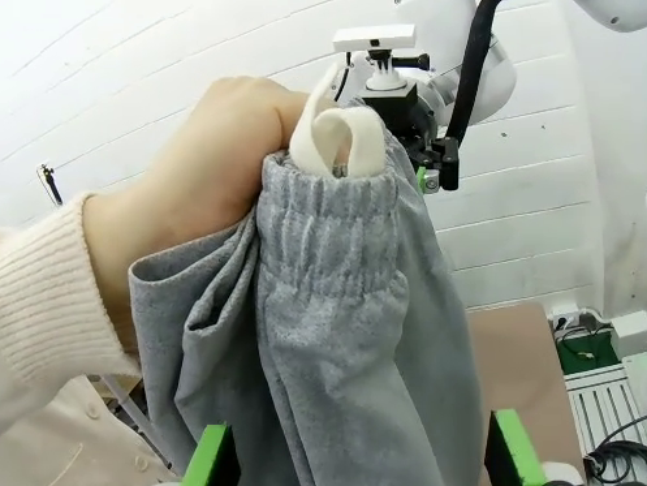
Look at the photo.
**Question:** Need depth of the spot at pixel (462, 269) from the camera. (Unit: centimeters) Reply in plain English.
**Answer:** The distance between the lens and the spot at pixel (462, 269) is 188.6 cm.

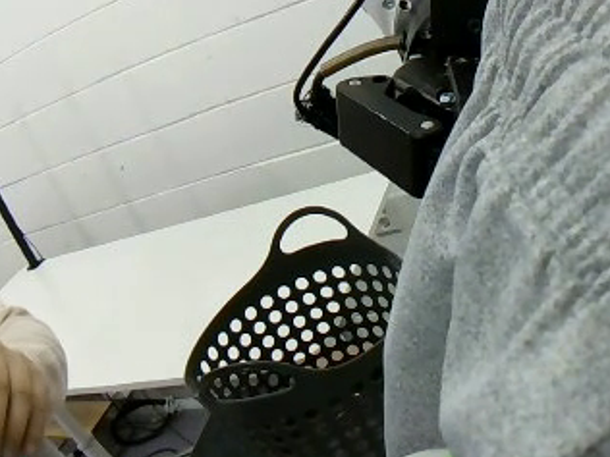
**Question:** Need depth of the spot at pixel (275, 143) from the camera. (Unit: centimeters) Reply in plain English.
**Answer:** The distance between the lens and the spot at pixel (275, 143) is 188.9 cm.

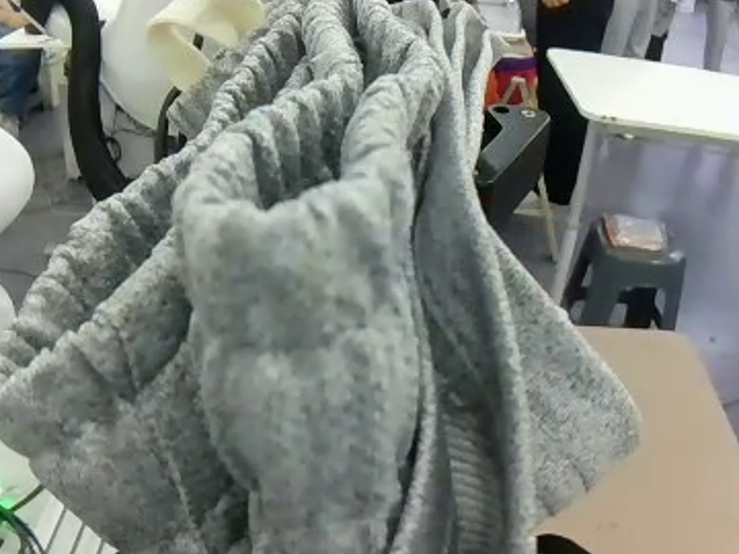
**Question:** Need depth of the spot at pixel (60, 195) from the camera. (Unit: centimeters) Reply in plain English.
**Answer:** The distance between the lens and the spot at pixel (60, 195) is 286.8 cm.

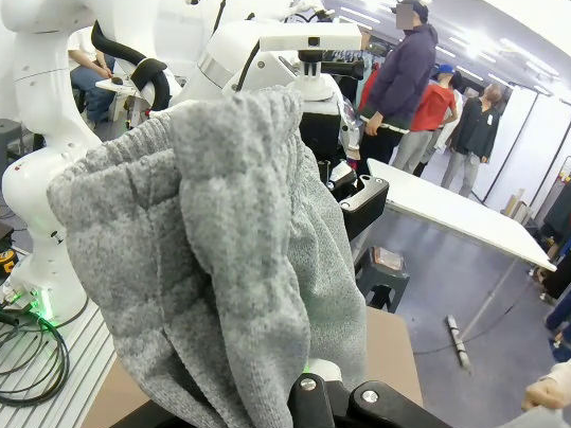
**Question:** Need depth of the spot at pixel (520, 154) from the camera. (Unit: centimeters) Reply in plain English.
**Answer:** The distance between the lens and the spot at pixel (520, 154) is 486.9 cm.

